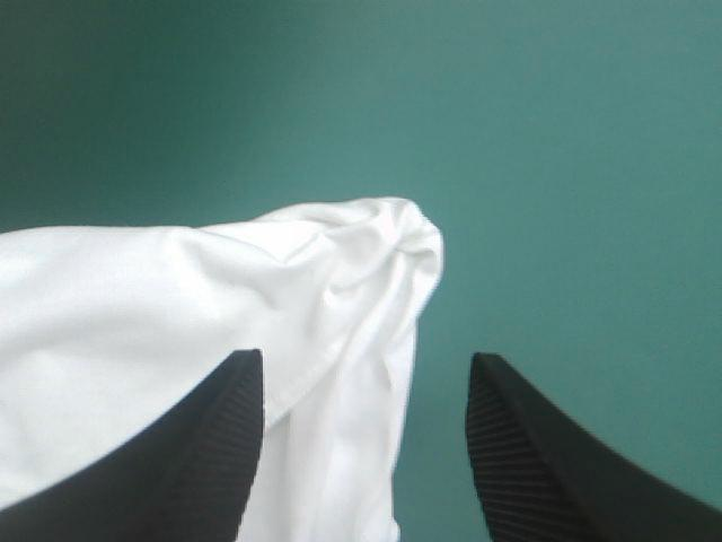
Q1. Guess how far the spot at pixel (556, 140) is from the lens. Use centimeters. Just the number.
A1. 26.0

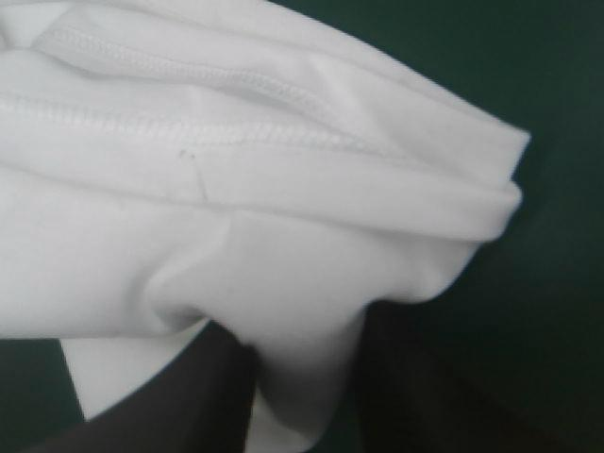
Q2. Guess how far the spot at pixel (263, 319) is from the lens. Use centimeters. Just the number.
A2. 11.6

